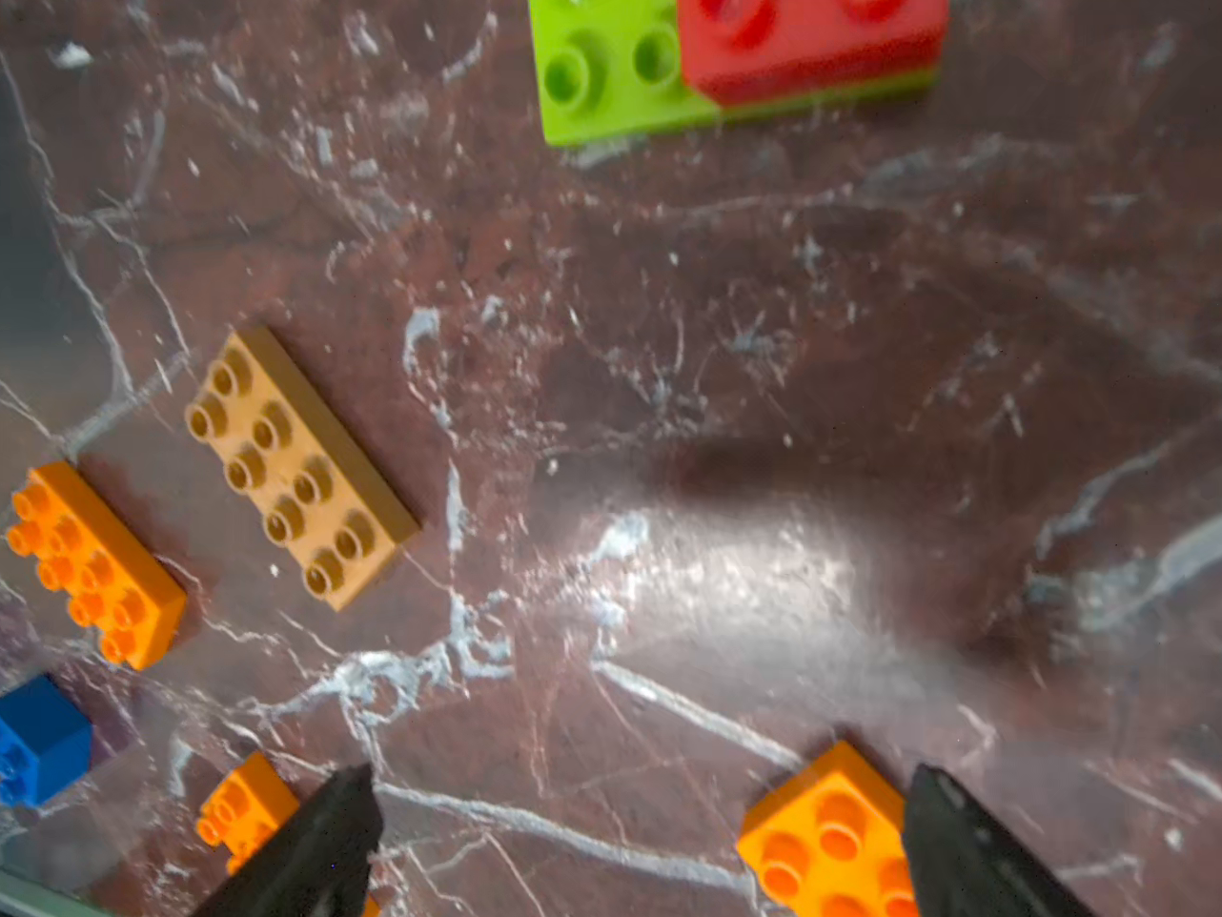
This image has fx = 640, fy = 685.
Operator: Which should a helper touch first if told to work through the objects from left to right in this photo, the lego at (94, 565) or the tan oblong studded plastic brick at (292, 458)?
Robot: the lego
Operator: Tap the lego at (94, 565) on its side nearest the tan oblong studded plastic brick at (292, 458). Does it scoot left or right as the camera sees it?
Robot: left
